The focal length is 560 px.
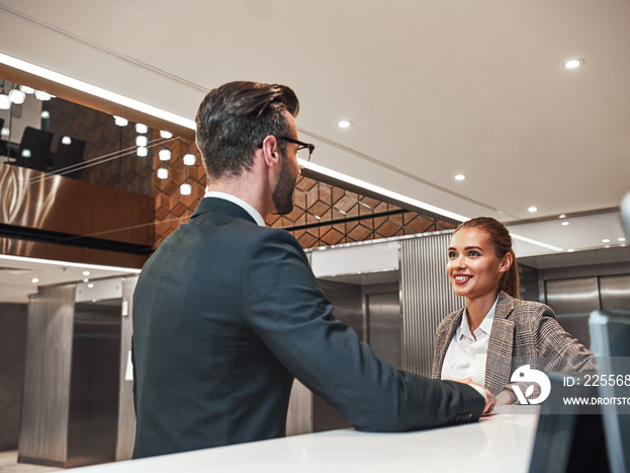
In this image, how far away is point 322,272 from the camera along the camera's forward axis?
6758 millimetres

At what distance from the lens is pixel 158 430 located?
0.93m

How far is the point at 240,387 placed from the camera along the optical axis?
0.93 metres

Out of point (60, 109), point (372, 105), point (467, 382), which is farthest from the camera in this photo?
point (60, 109)

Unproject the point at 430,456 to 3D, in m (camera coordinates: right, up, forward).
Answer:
(0.11, -0.21, 0.54)

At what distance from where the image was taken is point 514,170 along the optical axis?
14.8ft

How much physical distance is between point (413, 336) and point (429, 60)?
3903 millimetres

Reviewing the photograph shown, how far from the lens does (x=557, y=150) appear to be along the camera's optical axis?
406 centimetres

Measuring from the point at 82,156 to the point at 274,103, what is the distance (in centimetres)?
644

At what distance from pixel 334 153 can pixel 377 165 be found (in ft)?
1.46

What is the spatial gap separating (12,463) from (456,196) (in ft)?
19.1

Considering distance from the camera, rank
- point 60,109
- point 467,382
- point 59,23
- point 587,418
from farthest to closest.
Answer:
point 60,109 > point 59,23 > point 467,382 > point 587,418

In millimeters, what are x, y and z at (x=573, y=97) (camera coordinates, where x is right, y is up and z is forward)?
(1505, 805, 3227)

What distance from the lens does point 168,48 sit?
2712 mm

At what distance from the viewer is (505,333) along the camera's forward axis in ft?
5.44

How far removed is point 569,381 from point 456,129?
3524mm

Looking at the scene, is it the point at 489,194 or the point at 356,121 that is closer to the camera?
the point at 356,121

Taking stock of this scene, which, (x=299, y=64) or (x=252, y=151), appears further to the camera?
(x=299, y=64)

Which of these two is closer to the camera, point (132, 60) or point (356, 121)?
point (132, 60)

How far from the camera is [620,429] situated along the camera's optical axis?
35 cm

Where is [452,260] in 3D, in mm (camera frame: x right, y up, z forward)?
(536, -95, 2177)

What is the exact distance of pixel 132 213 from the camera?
25.3 feet

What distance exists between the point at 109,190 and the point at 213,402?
696 centimetres
